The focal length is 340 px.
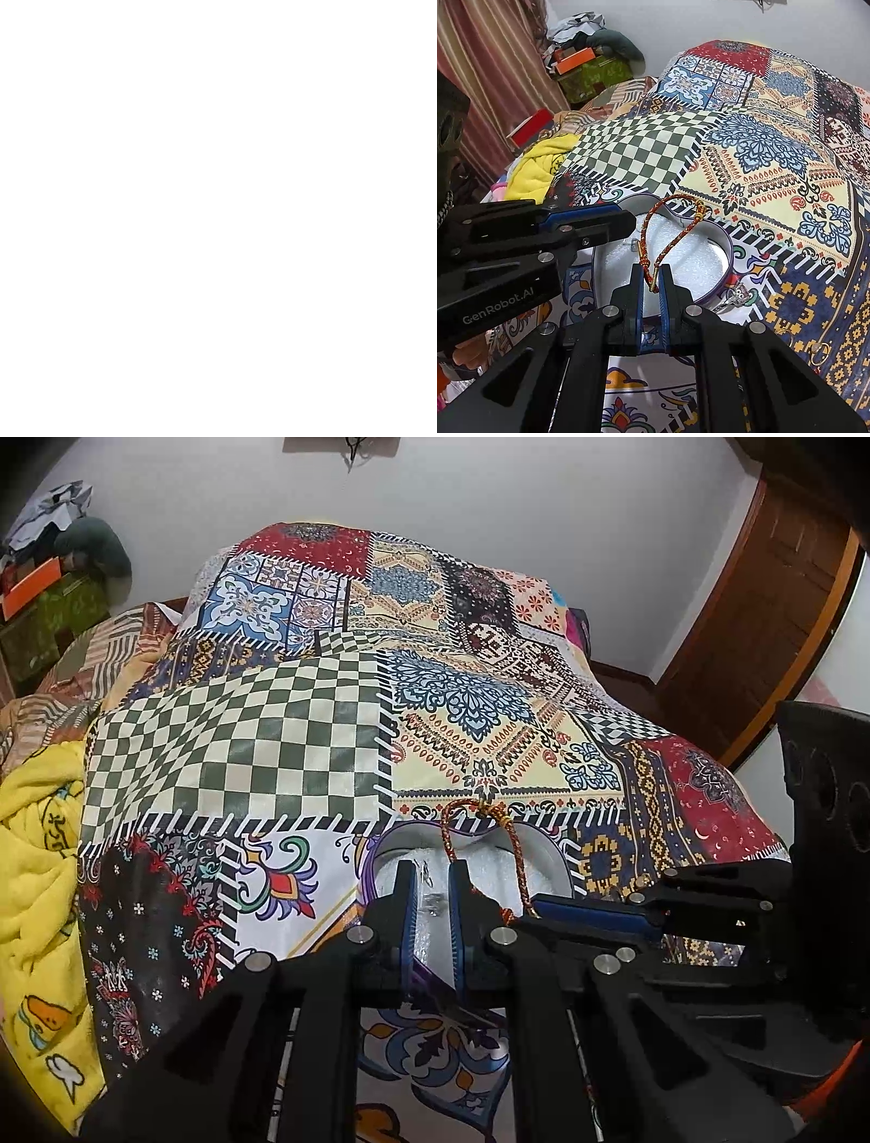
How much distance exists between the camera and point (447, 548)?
1104 millimetres

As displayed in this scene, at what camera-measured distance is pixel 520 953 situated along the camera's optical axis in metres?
0.071

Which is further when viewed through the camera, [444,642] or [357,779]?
[444,642]

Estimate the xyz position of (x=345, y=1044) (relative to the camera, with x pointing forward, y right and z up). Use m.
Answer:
(0.045, -0.016, -0.046)

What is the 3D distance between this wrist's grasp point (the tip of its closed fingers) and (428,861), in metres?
0.024

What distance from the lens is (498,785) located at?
198 millimetres

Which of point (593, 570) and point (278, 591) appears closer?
point (278, 591)

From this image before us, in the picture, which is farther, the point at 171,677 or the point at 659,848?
the point at 171,677

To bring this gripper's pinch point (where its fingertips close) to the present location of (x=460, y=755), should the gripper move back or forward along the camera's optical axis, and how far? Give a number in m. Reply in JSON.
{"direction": "forward", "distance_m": 0.069}

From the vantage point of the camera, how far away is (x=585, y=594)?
1.350m

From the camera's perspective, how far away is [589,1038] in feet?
0.175

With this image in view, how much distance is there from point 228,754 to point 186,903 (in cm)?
8.2

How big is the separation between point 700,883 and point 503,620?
0.556 m

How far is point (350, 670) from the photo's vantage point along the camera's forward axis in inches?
8.77

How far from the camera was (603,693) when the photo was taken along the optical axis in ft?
1.719

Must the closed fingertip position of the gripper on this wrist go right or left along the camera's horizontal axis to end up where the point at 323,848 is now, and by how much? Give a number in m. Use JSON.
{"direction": "left", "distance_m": 0.055}

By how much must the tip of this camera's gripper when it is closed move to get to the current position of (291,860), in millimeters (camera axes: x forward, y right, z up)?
(14, -69, 0)

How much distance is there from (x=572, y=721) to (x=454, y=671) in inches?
4.39

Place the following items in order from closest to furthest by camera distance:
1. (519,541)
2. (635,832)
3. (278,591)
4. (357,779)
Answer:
(357,779) → (635,832) → (278,591) → (519,541)

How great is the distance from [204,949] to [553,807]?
0.209 m

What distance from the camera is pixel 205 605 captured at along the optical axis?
1.009 feet

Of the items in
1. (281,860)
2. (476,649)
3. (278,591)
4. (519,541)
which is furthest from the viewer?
(519,541)

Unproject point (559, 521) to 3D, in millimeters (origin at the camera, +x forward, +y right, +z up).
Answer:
(1030, 523, 1139)

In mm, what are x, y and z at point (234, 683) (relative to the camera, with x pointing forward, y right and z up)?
(196, -143, 73)

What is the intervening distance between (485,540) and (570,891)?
56.28 inches

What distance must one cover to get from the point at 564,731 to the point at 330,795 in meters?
0.189

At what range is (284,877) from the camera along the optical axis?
0.454ft
